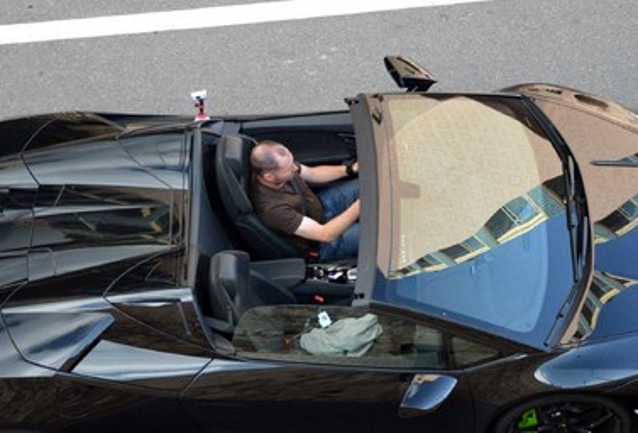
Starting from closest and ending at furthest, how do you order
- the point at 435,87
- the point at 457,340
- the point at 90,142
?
the point at 457,340, the point at 90,142, the point at 435,87

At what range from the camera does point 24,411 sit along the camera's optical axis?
5249mm

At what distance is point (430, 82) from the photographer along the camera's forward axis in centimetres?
635

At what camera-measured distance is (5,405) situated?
5.23 meters

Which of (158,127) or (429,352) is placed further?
(158,127)

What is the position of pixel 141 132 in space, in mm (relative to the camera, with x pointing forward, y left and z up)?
(6027, 881, 415)

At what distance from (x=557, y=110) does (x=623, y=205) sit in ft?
2.39

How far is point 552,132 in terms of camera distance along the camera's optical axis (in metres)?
5.96

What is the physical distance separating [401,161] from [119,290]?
1397mm

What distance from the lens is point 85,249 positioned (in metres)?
5.52

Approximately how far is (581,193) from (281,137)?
1.60 metres

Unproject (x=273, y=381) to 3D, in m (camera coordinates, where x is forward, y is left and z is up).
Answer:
(5.21, 0.20, -0.71)

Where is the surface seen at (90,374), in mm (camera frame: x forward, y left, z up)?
(5233, 988, -684)

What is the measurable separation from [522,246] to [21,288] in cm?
224

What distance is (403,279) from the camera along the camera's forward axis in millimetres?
5093

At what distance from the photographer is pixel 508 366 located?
5.17m

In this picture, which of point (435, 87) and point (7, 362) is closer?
point (7, 362)

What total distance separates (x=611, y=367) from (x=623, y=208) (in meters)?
0.84

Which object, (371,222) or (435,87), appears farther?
(435,87)

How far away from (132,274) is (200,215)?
1.45ft

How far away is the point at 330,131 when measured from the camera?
6.35 metres

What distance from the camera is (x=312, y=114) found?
6396 mm

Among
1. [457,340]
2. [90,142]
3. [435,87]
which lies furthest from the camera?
[435,87]
